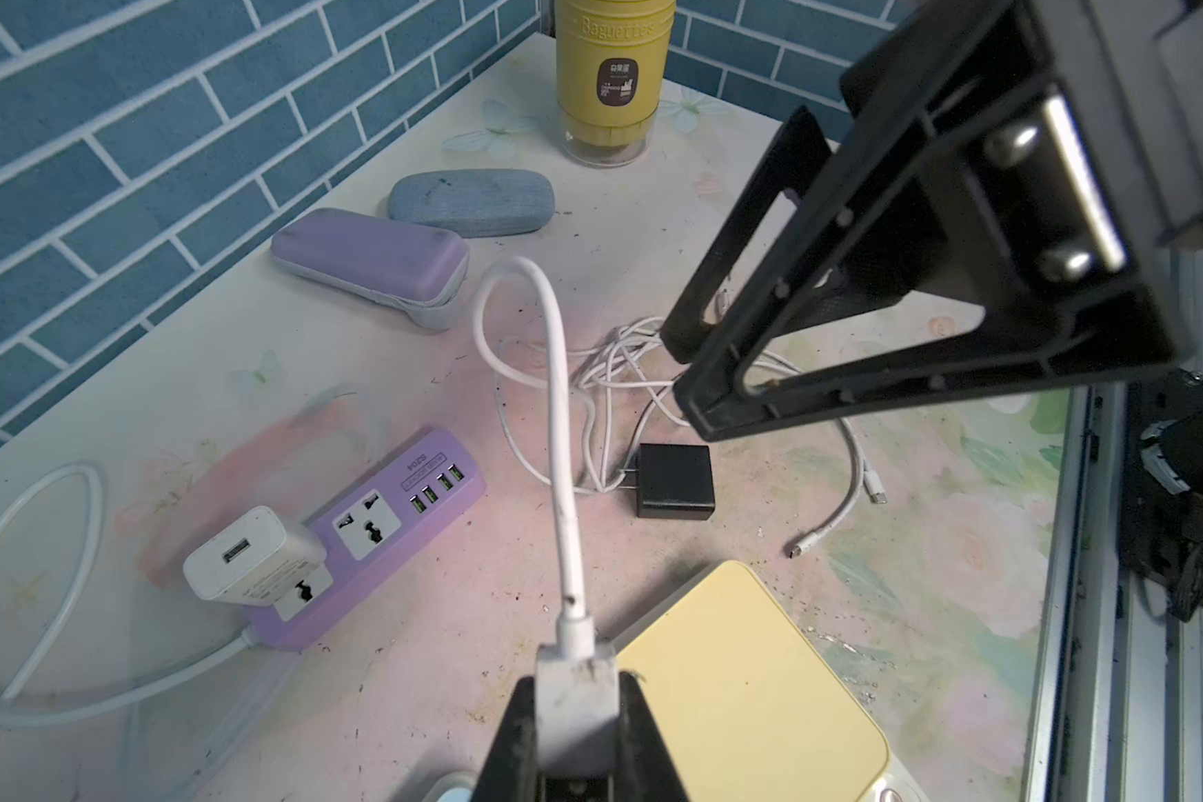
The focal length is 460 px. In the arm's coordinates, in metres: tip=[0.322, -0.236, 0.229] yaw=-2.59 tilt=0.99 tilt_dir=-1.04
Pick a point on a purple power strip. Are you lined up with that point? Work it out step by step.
Purple power strip: at (427, 487)
Going straight down, the gripper lands at: (575, 680)
Error right in the image ≈ -0.095 m
Error up in the image ≈ 0.115 m
Image right, in the arm's axes = (cos(yaw), sin(yaw)) = (cos(-2.59), sin(-2.59)) = (-0.852, -0.524)
Image up, in the arm's axes = (-sin(yaw), cos(yaw)) = (0.524, -0.852)
Move = error right × image right + error up × image up = -0.095 × (-0.852, -0.524) + 0.115 × (0.524, -0.852) = (0.141, -0.048) m
Target = tip + move = (0.322, -0.236) + (0.141, -0.048) = (0.463, -0.284) m
Length of the move = √(0.141² + (-0.048)²) = 0.149 m
Lined up (within 0.02 m)? 0.149 ≥ 0.02, so no
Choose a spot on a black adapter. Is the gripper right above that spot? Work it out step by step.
Black adapter: at (675, 478)
Going straight down, the gripper lands at: (575, 680)
Error right in the image ≈ 0.073 m
Error up in the image ≈ 0.121 m
Image right, in the arm's axes = (cos(yaw), sin(yaw)) = (cos(-2.59), sin(-2.59)) = (-0.852, -0.524)
Image up, in the arm's axes = (-sin(yaw), cos(yaw)) = (0.524, -0.852)
Move = error right × image right + error up × image up = 0.073 × (-0.852, -0.524) + 0.121 × (0.524, -0.852) = (0.001, -0.141) m
Target = tip + move = (0.322, -0.236) + (0.001, -0.141) = (0.323, -0.377) m
Length of the move = √(0.001² + (-0.141)²) = 0.141 m
Lined up (within 0.02 m)? 0.141 ≥ 0.02, so no
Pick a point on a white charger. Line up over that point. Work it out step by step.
White charger: at (247, 567)
Going straight down, the gripper lands at: (575, 680)
Error right in the image ≈ -0.161 m
Error up in the image ≈ 0.052 m
Image right, in the arm's axes = (cos(yaw), sin(yaw)) = (cos(-2.59), sin(-2.59)) = (-0.852, -0.524)
Image up, in the arm's axes = (-sin(yaw), cos(yaw)) = (0.524, -0.852)
Move = error right × image right + error up × image up = -0.161 × (-0.852, -0.524) + 0.052 × (0.524, -0.852) = (0.164, 0.040) m
Target = tip + move = (0.322, -0.236) + (0.164, 0.040) = (0.486, -0.196) m
Length of the move = √(0.164² + 0.040²) = 0.169 m
Lined up before the move (within 0.02 m)? 0.169 ≥ 0.02, so no
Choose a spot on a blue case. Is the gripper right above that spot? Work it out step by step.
Blue case: at (473, 203)
Going straight down, the gripper lands at: (575, 680)
Error right in the image ≈ -0.091 m
Error up in the image ≈ 0.377 m
Image right, in the arm's axes = (cos(yaw), sin(yaw)) = (cos(-2.59), sin(-2.59)) = (-0.852, -0.524)
Image up, in the arm's axes = (-sin(yaw), cos(yaw)) = (0.524, -0.852)
Move = error right × image right + error up × image up = -0.091 × (-0.852, -0.524) + 0.377 × (0.524, -0.852) = (0.275, -0.274) m
Target = tip + move = (0.322, -0.236) + (0.275, -0.274) = (0.597, -0.510) m
Length of the move = √(0.275² + (-0.274)²) = 0.388 m
Lined up (within 0.02 m)? 0.388 ≥ 0.02, so no
